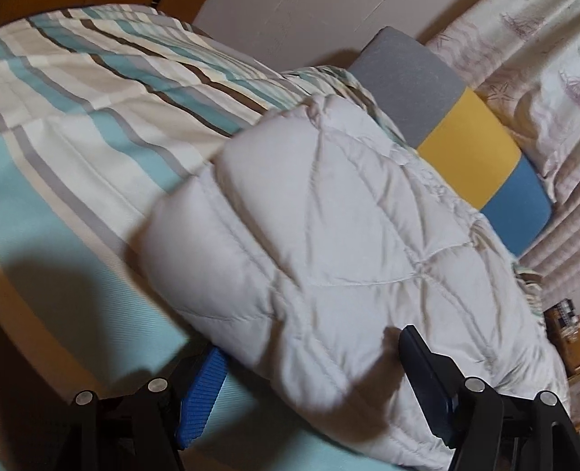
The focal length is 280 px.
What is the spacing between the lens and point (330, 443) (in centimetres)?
11.0

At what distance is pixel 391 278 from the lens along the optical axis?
0.122m

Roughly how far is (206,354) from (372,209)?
0.333 ft

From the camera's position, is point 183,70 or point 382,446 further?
point 183,70

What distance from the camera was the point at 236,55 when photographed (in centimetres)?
41.9

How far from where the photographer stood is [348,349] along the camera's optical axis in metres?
0.099

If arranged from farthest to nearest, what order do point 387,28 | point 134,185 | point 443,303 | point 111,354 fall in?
point 387,28 → point 134,185 → point 443,303 → point 111,354

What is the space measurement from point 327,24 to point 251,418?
4.619ft

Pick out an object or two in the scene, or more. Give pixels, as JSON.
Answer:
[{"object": "striped bedspread", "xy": [71, 108]}]

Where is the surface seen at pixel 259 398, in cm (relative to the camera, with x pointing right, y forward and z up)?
(-1.5, 10.9, -7.2)

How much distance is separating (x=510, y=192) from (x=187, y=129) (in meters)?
1.201

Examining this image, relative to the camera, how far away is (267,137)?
0.128 m

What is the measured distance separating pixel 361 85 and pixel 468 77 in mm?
533

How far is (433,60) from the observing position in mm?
781

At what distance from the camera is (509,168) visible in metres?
0.844

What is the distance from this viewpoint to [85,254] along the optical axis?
4.20 inches

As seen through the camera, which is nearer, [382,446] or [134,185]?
[382,446]

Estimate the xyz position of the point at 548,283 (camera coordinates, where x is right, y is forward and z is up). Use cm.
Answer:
(147.3, 105.7, -23.7)
